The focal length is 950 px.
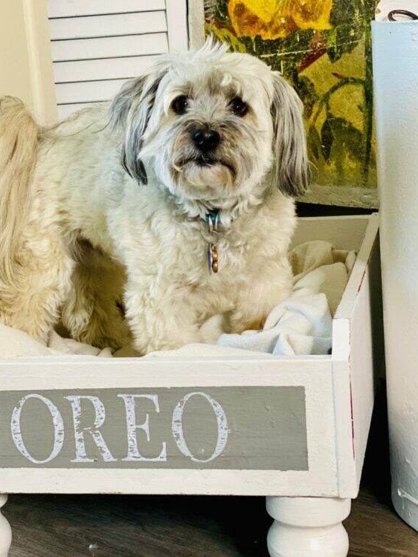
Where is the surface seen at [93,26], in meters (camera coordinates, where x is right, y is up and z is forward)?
(-0.26, 0.56, 2.08)

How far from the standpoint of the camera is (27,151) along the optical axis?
1715mm

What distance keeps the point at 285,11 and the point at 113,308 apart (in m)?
0.74

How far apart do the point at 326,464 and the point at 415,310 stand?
0.94 feet

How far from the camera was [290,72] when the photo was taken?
2058 mm

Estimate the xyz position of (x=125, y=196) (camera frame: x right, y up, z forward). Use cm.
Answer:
(-14, 14, 159)

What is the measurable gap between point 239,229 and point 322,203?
63 cm

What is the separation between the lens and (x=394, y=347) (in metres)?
1.45

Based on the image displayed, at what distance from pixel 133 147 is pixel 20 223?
13.0 inches

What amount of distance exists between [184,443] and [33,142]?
717mm

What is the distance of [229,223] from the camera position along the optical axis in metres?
1.52

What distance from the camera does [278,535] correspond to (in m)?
1.29

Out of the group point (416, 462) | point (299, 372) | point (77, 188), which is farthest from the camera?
point (77, 188)

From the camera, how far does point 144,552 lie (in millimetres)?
1467

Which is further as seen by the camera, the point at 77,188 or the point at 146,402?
the point at 77,188

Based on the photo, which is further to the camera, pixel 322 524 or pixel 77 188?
pixel 77 188

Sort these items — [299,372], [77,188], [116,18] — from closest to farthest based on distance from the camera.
[299,372] → [77,188] → [116,18]

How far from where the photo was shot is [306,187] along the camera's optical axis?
1.53 metres

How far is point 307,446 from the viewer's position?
1.24 meters

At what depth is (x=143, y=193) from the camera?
1558 mm

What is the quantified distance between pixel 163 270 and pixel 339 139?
0.70 meters

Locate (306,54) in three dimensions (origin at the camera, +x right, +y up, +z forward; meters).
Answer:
(0.21, 0.48, 2.04)

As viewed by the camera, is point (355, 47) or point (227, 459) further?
point (355, 47)
